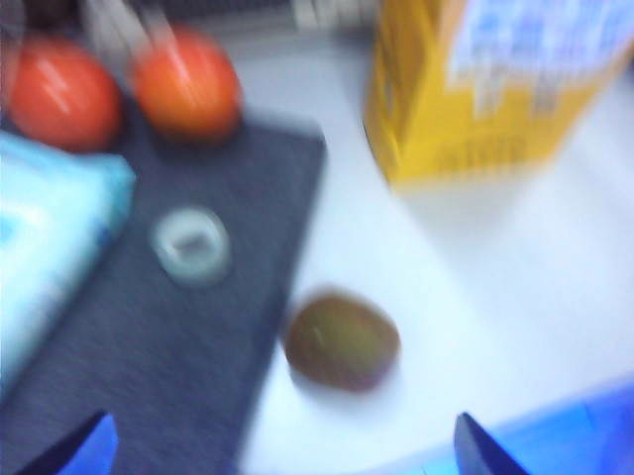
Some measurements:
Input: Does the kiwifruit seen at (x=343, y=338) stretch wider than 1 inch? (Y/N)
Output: Y
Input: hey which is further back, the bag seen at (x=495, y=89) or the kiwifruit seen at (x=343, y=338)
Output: The bag
